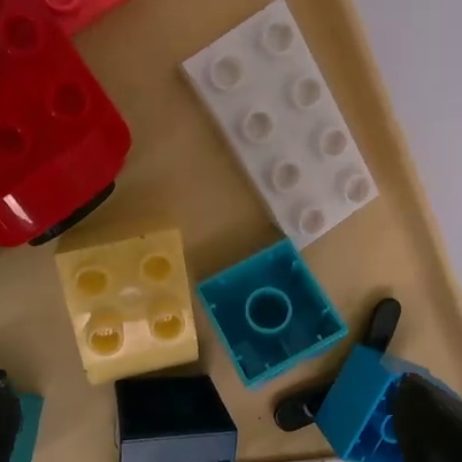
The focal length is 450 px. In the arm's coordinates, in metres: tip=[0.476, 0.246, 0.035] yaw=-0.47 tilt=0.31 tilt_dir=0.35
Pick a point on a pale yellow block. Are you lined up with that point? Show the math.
Pale yellow block: at (143, 339)
Spot straight below the gripper: (177, 333)
Gap right in the image ≈ -0.009 m
Gap up in the image ≈ -0.001 m
Image right, in the arm's axes = (cos(yaw), sin(yaw)) = (cos(-0.47), sin(-0.47)) = (0.892, -0.453)
Image up, in the arm's axes = (-sin(yaw), cos(yaw)) = (0.453, 0.892)
Move = gap right × image right + gap up × image up = -0.009 × (0.892, -0.453) + (-0.001) × (0.453, 0.892) = (-0.008, 0.003) m
New position = tip + move = (0.476, 0.246) + (-0.008, 0.003) = (0.468, 0.249) m
Length of the move = √((-0.008)² + 0.003²) = 0.009 m
Lined up (within 0.02 m)? 0.009 < 0.02, so yes
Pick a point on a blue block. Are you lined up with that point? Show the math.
Blue block: at (370, 405)
Spot straight below the gripper: (177, 333)
Gap right in the image ≈ 0.060 m
Gap up in the image ≈ -0.029 m
Image right, in the arm's axes = (cos(yaw), sin(yaw)) = (cos(-0.47), sin(-0.47)) = (0.892, -0.453)
Image up, in the arm's axes = (-sin(yaw), cos(yaw)) = (0.453, 0.892)
Move = gap right × image right + gap up × image up = 0.060 × (0.892, -0.453) + (-0.029) × (0.453, 0.892) = (0.040, -0.053) m
New position = tip + move = (0.476, 0.246) + (0.040, -0.053) = (0.516, 0.193) m
Length of the move = √(0.040² + (-0.053)²) = 0.066 m
Lined up (within 0.02 m)? 0.066 ≥ 0.02, so no
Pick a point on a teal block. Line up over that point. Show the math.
Teal block: at (274, 310)
Spot straight below the gripper: (177, 333)
Gap right in the image ≈ 0.030 m
Gap up in the image ≈ 0.002 m
Image right, in the arm's axes = (cos(yaw), sin(yaw)) = (cos(-0.47), sin(-0.47)) = (0.892, -0.453)
Image up, in the arm's axes = (-sin(yaw), cos(yaw)) = (0.453, 0.892)
Move = gap right × image right + gap up × image up = 0.030 × (0.892, -0.453) + 0.002 × (0.453, 0.892) = (0.028, -0.012) m
New position = tip + move = (0.476, 0.246) + (0.028, -0.012) = (0.504, 0.234) m
Length of the move = √(0.028² + (-0.012)²) = 0.030 m
Lined up before moving (within 0.02 m)? 0.030 ≥ 0.02, so no
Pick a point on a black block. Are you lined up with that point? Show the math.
Black block: at (176, 426)
Spot straight below the gripper: (177, 333)
Gap right in the image ≈ -0.002 m
Gap up in the image ≈ -0.027 m
Image right, in the arm's axes = (cos(yaw), sin(yaw)) = (cos(-0.47), sin(-0.47)) = (0.892, -0.453)
Image up, in the arm's axes = (-sin(yaw), cos(yaw)) = (0.453, 0.892)
Move = gap right × image right + gap up × image up = -0.002 × (0.892, -0.453) + (-0.027) × (0.453, 0.892) = (-0.014, -0.023) m
New position = tip + move = (0.476, 0.246) + (-0.014, -0.023) = (0.462, 0.223) m
Length of the move = √((-0.014)² + (-0.023)²) = 0.027 m
Lined up (within 0.02 m)? 0.027 ≥ 0.02, so no
